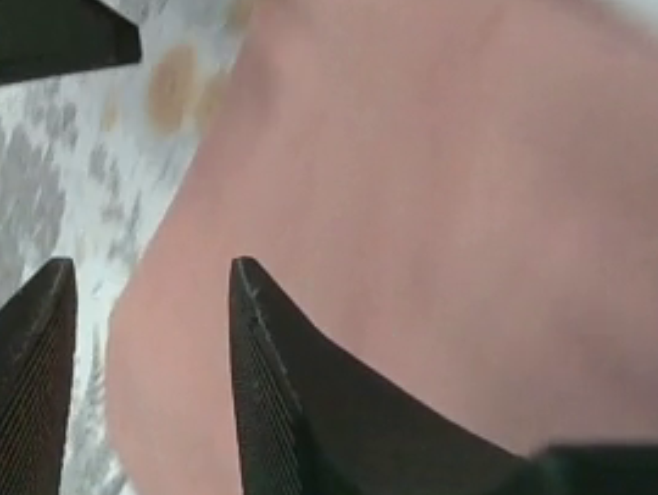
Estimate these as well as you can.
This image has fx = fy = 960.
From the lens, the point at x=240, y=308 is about 12.5cm away.
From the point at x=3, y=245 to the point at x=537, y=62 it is 36.2cm.
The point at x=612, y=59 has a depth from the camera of 21.9cm.
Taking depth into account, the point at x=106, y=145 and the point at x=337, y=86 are 17.9cm apart.
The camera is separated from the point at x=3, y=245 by 51.3cm.
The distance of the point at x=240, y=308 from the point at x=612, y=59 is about 12.9cm.
